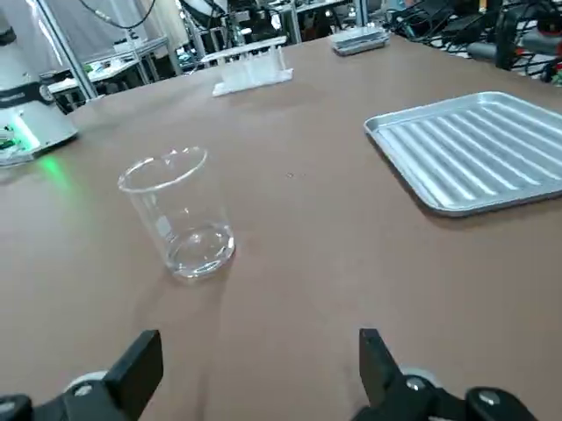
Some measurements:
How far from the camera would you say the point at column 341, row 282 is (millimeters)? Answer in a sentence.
The distance between the lens and the point at column 341, row 282 is 263 mm.

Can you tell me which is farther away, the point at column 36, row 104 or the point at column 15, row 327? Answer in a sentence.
Between the point at column 36, row 104 and the point at column 15, row 327, the more distant from the lens is the point at column 36, row 104.

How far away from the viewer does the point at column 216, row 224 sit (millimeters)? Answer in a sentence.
Along the camera's viewing axis, the point at column 216, row 224 is 311 mm out.

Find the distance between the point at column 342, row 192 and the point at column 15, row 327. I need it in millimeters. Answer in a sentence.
The straight-line distance between the point at column 342, row 192 and the point at column 15, row 327 is 338 mm.

